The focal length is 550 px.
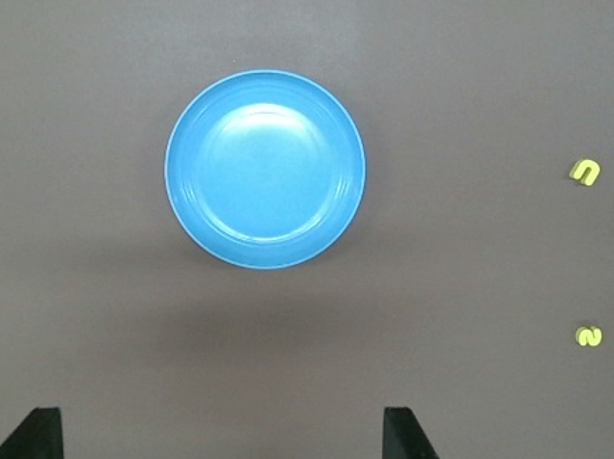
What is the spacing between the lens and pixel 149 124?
0.54 m

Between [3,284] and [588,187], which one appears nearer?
[3,284]

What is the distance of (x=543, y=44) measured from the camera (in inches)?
22.12

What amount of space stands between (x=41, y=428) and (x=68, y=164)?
455 mm

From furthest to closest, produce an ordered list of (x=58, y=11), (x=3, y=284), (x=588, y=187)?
(x=588, y=187) > (x=3, y=284) > (x=58, y=11)

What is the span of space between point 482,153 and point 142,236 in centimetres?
36.3

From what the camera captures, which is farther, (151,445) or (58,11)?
(151,445)

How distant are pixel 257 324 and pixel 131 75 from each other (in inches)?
11.45

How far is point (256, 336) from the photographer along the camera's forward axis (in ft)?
1.94

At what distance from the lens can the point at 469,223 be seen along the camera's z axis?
590mm

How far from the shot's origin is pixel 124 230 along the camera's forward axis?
55.4 cm

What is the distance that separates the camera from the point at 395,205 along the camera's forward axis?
1.897ft

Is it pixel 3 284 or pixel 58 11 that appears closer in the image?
pixel 58 11

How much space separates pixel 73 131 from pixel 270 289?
0.26 m

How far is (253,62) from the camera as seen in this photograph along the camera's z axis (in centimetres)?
53.5

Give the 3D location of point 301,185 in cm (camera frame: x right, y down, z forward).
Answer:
(-0.7, -4.5, 55.8)

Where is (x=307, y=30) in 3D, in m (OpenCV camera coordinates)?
(-0.001, -0.198, 0.535)

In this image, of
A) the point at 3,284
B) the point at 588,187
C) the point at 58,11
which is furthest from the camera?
the point at 588,187

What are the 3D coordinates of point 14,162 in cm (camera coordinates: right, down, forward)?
(-29.9, -6.9, 52.8)

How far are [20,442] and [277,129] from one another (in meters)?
0.45

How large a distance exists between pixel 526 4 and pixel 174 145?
0.38m

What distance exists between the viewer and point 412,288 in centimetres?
59.8

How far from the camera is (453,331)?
2.009ft
